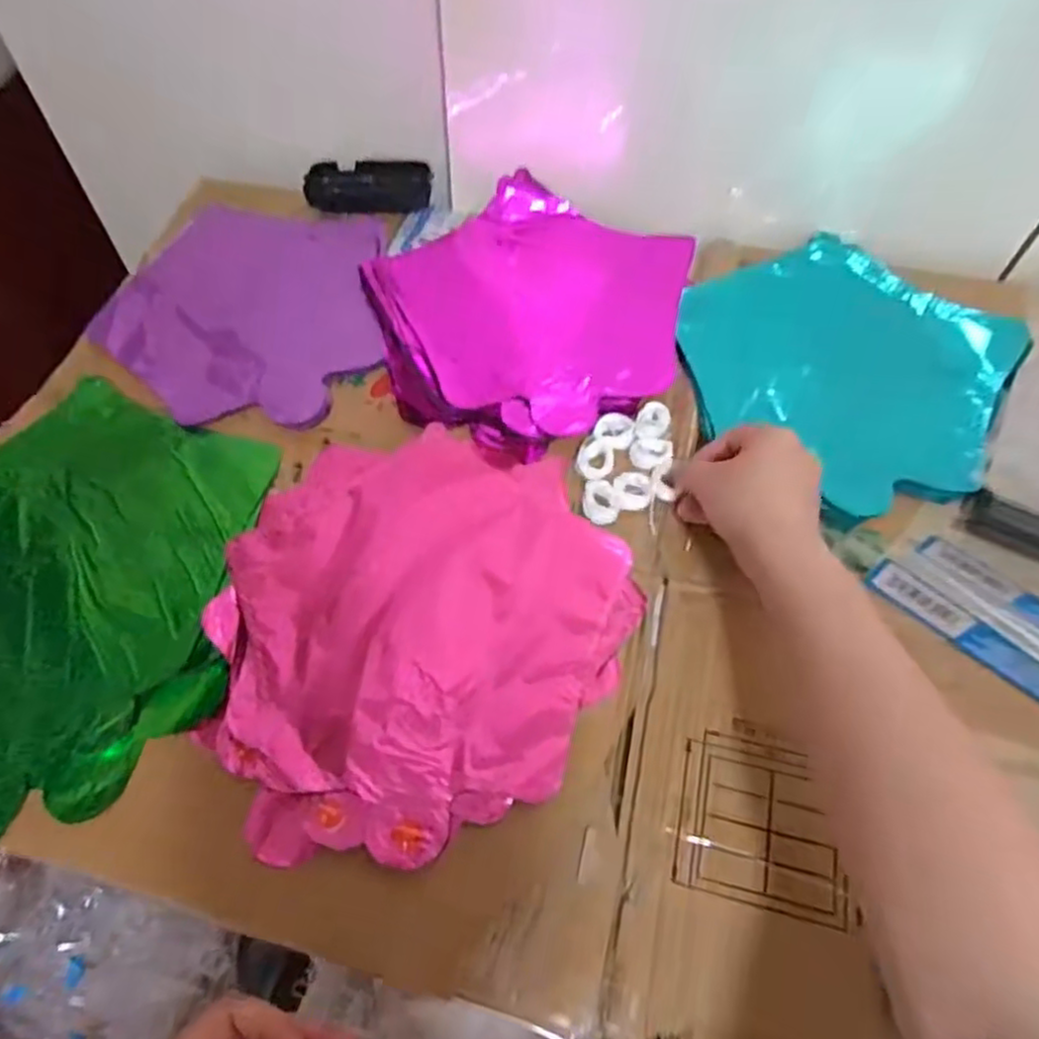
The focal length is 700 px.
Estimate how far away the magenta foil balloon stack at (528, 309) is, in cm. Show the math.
Endpoints: (361, 279), (689, 279)
Actual size ≈ 25.0 cm
Size in the image = 689 - 361 = 328 px
Depth = focal length · actual size / size in the image = 700 · 25.0 / 328 = 53.4 cm
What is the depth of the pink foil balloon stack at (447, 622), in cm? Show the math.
Endpoints: (200, 622), (640, 622)
Actual size ≈ 26.1 cm
Size in the image = 640 - 200 = 440 px
Depth = focal length · actual size / size in the image = 700 · 26.1 / 440 = 41.5 cm
